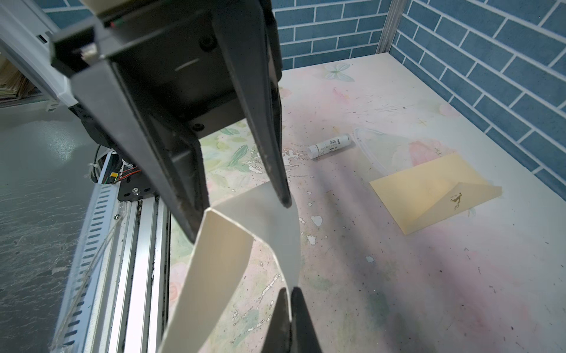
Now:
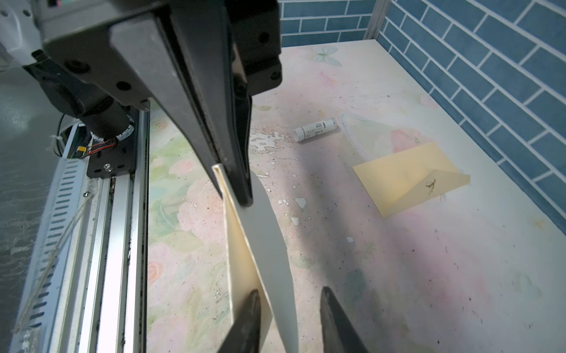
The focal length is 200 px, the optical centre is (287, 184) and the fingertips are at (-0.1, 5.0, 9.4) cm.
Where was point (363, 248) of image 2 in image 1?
[384, 269]
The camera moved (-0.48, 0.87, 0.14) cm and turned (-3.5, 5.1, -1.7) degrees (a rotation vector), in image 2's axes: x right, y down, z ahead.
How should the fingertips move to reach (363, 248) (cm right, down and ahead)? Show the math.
Same point in image 1: (384, 269)
Lens distortion: small
With the camera's turn undone = (384, 269) rotated by (3.5, -5.1, 1.7) degrees = (359, 255)
Disparity in y = 255 - 248 = 7 px, too small to triangulate
Depth ≈ 32.6 cm
Right of the camera ≈ 12.3 cm
Down from the camera ≈ 9.7 cm
Offset = (right, down, depth) - fingertips = (12.3, 9.7, 32.6) - (-0.1, 5.0, 9.4) = (12.4, 4.7, 23.2) cm
Between the fingers? no
